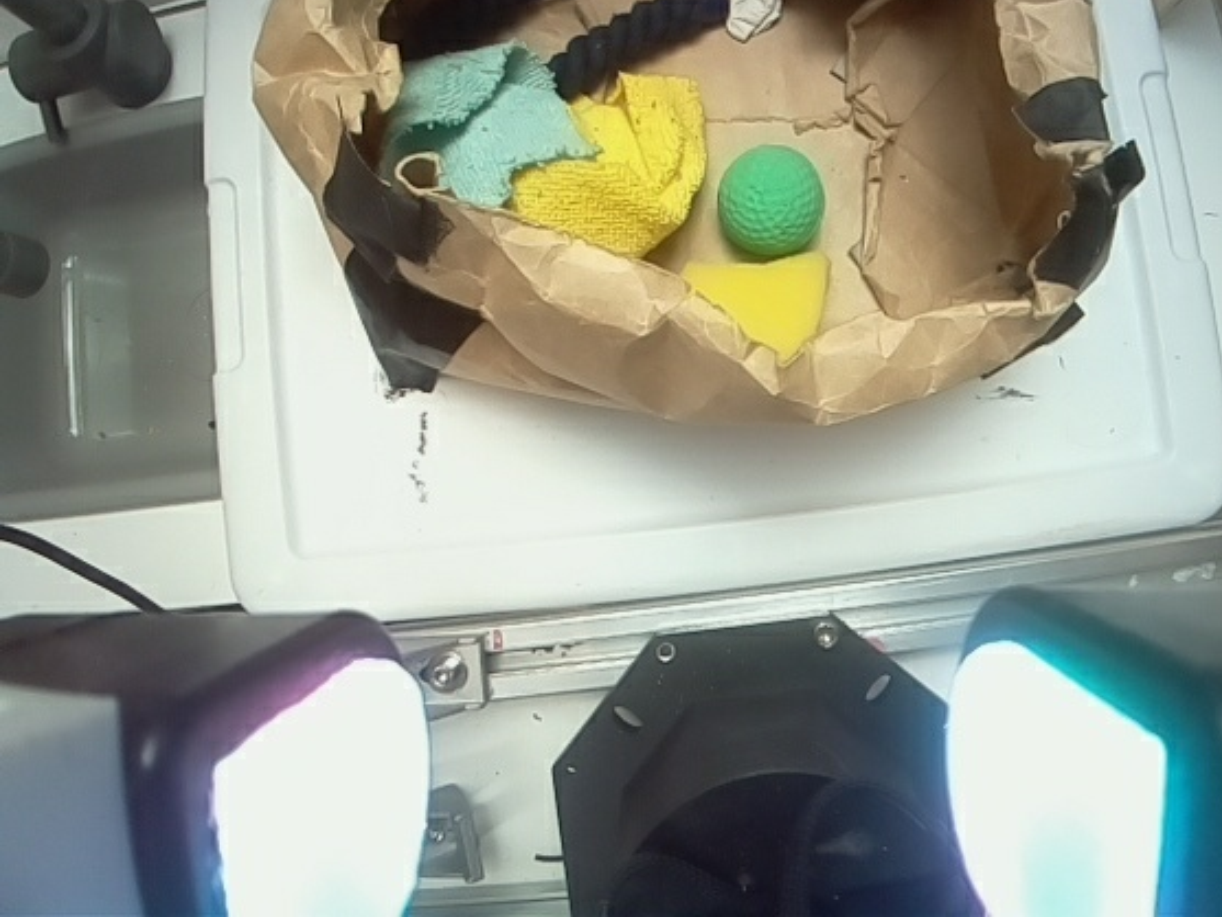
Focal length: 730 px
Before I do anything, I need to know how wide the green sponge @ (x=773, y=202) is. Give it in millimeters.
39 mm.
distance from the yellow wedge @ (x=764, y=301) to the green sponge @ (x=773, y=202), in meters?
0.036 m.
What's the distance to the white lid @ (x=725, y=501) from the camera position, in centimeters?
27.8 cm.
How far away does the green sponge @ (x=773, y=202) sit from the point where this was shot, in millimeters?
260 mm.
